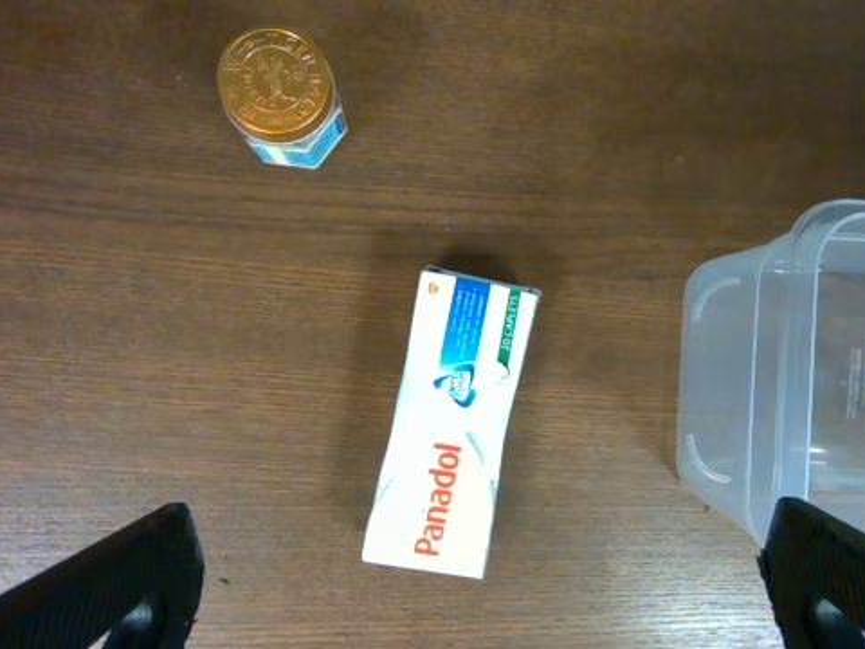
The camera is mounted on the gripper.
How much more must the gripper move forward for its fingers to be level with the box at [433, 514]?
107mm
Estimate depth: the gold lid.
206mm
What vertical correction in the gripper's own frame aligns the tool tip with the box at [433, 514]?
Down 99mm
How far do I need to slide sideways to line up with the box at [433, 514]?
Left 22mm
